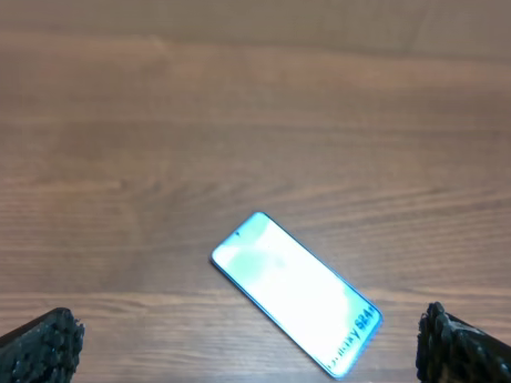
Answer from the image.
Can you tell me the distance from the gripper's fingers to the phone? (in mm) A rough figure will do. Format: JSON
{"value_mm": 250}
